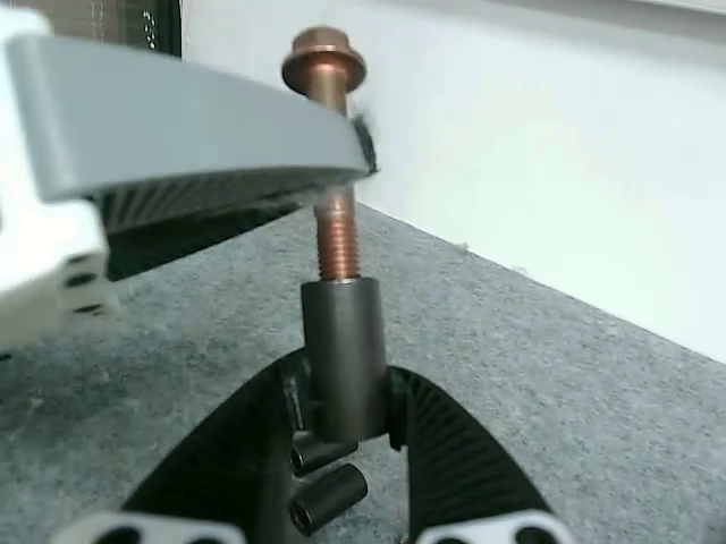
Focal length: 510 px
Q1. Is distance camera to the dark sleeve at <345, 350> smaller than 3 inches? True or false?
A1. False.

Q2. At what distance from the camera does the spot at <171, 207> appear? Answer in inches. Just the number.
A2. 3.4

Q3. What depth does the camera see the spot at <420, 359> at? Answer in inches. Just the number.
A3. 13.9

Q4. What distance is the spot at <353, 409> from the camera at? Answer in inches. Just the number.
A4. 4.3

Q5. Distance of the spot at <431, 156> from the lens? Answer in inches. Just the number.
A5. 20.1

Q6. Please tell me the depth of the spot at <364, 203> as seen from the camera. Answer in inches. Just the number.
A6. 22.9

